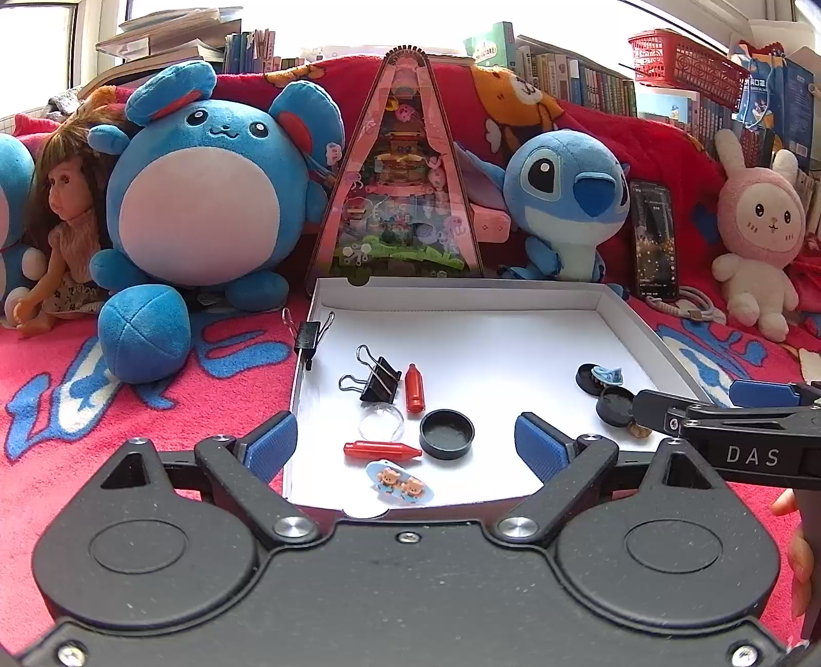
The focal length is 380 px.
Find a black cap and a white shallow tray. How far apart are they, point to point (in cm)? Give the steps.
Black cap: pixel (447, 434), depth ≈ 23.3 cm
White shallow tray: pixel (462, 293), depth ≈ 36.3 cm
Gap across the image ≈ 10.2 cm
Depth gap = 36.3 - 23.3 = 13.0 cm
Distance = √(gap across the image² + depth gap²) = √(10.2² + 13.0²) = 16.5 cm
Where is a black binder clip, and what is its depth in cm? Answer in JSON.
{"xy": [377, 380], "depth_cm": 25.6}
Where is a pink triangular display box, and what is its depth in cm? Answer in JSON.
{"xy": [401, 206], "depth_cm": 35.0}
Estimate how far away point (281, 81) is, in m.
0.324
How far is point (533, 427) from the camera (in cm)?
12.7
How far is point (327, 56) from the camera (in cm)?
51.3
